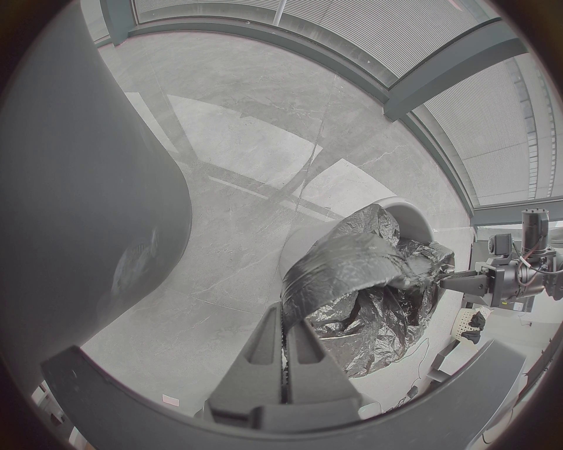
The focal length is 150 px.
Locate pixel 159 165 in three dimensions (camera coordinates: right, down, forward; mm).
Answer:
(-133, -66, 132)

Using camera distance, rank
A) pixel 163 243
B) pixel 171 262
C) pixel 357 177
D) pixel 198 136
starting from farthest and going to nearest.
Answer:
pixel 357 177 → pixel 198 136 → pixel 171 262 → pixel 163 243

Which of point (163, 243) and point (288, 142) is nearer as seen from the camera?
point (163, 243)

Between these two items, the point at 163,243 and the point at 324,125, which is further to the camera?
the point at 324,125

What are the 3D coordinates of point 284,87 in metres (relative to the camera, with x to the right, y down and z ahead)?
(0.011, -0.445, 0.381)

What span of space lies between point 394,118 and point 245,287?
881 mm

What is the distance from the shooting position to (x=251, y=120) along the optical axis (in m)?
0.347

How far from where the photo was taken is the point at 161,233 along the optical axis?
0.479 ft

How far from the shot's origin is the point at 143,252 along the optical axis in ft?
0.383

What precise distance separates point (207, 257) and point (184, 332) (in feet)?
0.657

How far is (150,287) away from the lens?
0.172m

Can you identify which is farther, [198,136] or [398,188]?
[398,188]

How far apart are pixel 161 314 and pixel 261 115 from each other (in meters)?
0.560

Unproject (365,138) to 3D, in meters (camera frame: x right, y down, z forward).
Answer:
(0.303, -0.313, 0.455)

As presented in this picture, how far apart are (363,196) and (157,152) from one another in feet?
1.609

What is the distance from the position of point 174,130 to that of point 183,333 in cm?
49.7

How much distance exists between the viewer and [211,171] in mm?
315

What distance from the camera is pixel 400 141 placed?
525 millimetres

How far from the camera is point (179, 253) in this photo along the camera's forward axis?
0.780 feet

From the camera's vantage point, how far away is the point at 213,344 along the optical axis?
0.289m

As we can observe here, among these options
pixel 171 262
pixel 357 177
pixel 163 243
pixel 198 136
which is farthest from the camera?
pixel 357 177

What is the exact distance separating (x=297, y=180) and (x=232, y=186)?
0.157m

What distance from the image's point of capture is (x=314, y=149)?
0.391 m
